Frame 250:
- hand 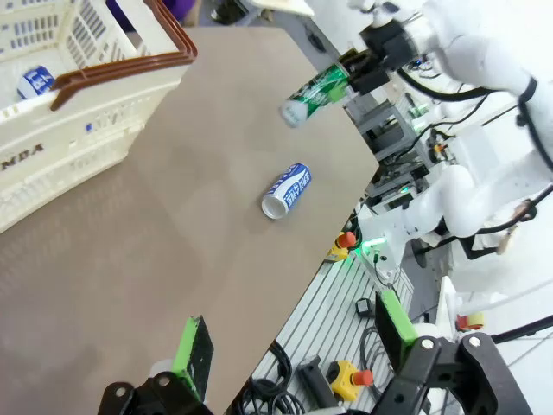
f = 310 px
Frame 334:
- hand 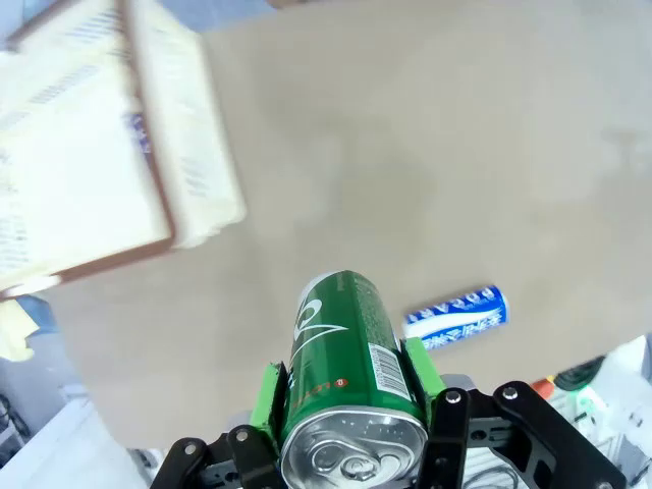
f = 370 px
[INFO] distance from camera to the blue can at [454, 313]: 44.4 cm.
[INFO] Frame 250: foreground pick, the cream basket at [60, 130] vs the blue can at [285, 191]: The cream basket.
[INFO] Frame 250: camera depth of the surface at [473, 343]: 8.7 cm.
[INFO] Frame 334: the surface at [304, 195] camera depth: 44.4 cm.
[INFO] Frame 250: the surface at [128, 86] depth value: 22.4 cm.
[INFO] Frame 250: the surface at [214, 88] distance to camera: 56.0 cm.
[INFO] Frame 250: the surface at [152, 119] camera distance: 43.8 cm.
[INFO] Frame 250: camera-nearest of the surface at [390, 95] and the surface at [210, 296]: The surface at [210, 296].
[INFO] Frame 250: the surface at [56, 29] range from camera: 31.8 cm.
